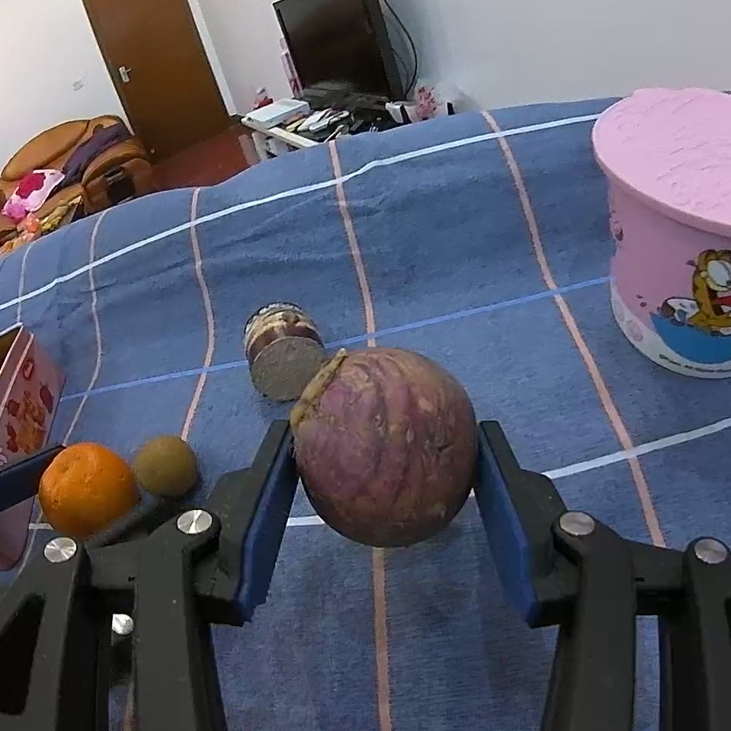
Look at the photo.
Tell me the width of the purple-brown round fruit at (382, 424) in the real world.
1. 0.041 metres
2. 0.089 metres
1
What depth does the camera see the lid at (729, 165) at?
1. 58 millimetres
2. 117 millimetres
2
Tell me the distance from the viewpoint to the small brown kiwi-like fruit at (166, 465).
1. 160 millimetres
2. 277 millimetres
1
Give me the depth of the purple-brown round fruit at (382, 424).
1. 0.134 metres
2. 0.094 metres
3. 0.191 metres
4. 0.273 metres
2
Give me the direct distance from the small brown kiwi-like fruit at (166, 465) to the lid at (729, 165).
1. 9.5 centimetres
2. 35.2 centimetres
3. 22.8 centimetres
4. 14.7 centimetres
3
